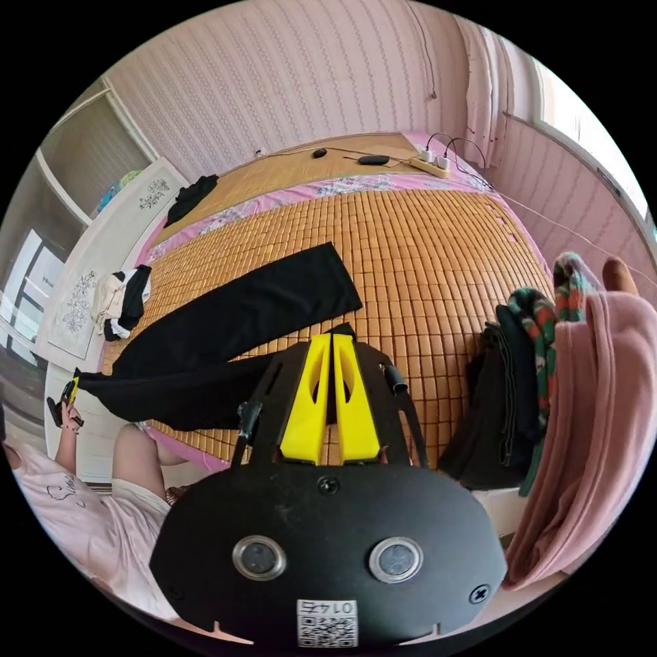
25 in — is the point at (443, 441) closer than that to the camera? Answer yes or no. Yes
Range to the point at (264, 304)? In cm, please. Roughly 44.3 cm from the viewpoint.
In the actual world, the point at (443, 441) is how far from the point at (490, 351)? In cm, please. Roughly 16.6 cm in a straight line.
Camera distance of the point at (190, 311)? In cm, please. Estimated at 50.5 cm.
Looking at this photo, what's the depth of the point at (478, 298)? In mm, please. Approximately 338 mm.
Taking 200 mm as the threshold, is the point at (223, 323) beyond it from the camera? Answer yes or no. Yes
